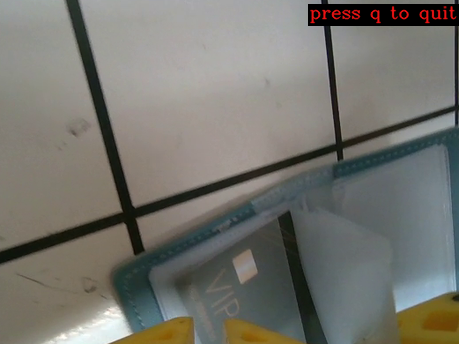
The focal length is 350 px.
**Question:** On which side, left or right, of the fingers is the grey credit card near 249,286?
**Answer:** right

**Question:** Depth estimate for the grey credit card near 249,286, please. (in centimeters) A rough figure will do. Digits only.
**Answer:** 14

